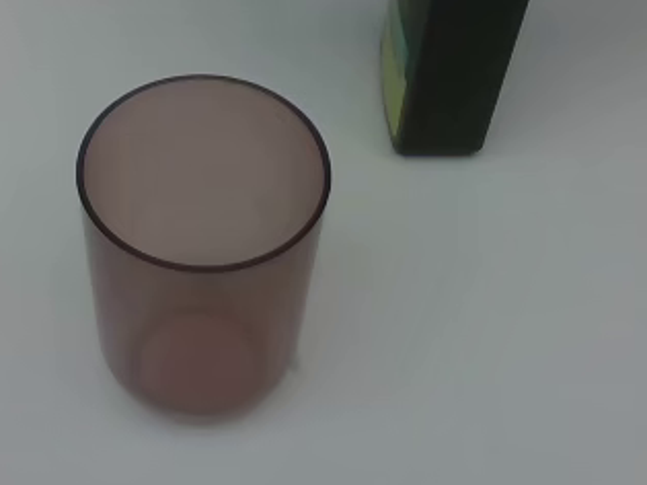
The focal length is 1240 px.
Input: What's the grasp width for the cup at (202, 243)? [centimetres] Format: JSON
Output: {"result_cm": 6.6}
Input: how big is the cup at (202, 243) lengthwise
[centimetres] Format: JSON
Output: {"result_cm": 10.8}
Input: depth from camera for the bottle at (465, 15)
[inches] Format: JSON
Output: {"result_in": 16.0}
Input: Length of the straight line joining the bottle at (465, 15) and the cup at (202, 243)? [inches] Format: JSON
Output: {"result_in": 4.5}
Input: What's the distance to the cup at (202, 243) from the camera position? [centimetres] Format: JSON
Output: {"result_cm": 41.1}
